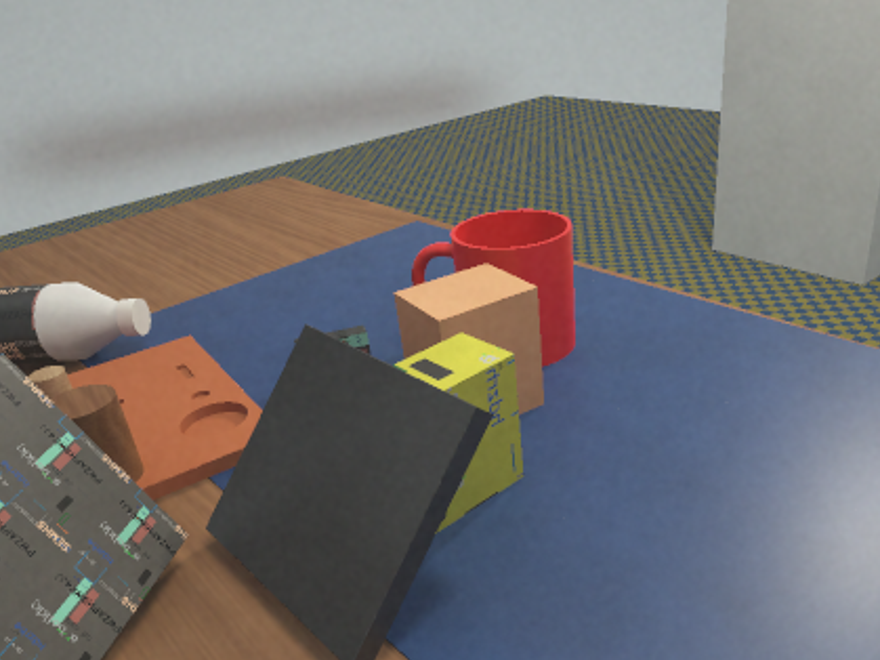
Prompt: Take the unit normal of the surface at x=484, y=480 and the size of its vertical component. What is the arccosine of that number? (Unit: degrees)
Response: 90

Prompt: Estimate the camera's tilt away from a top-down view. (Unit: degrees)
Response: 65

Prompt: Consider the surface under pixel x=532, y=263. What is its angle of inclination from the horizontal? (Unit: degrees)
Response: 90

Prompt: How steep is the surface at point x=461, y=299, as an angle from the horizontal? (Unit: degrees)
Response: 1

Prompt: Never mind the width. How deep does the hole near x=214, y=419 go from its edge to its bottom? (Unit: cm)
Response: 0.8

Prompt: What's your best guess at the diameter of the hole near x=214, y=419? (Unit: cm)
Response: 4.4

